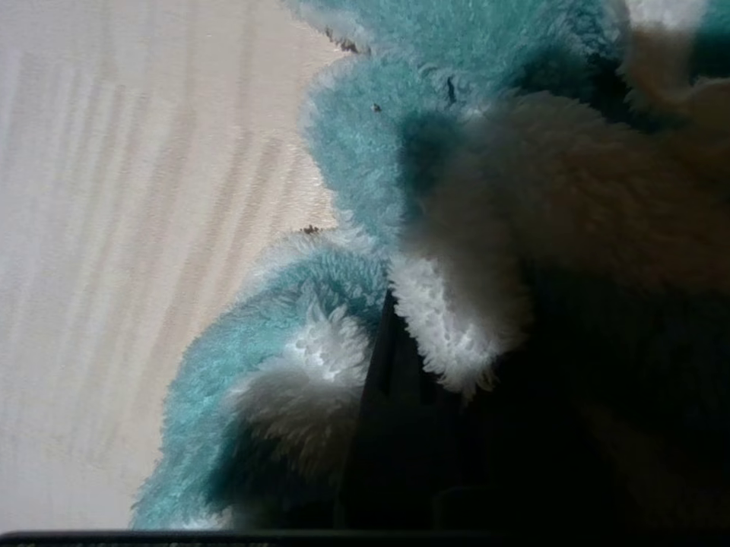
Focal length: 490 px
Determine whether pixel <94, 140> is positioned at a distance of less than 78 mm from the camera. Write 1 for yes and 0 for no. 0
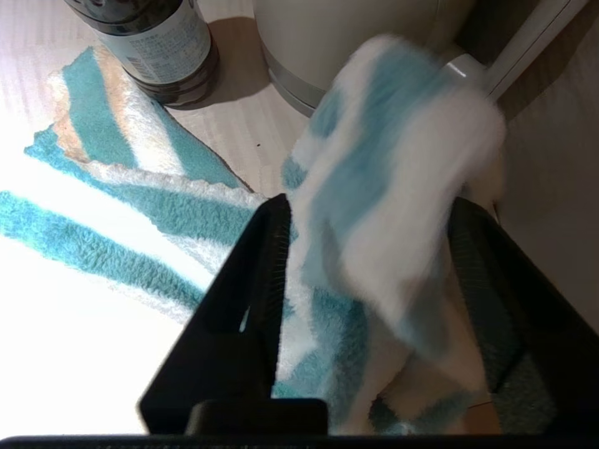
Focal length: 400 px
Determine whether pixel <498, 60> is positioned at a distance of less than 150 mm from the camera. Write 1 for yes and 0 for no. 0
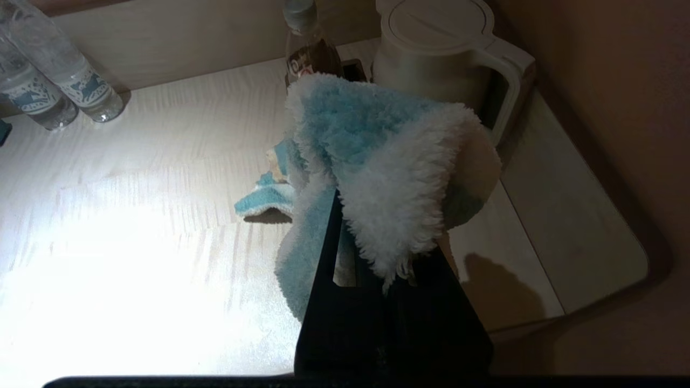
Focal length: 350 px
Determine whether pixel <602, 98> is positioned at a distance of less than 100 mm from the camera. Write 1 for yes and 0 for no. 0
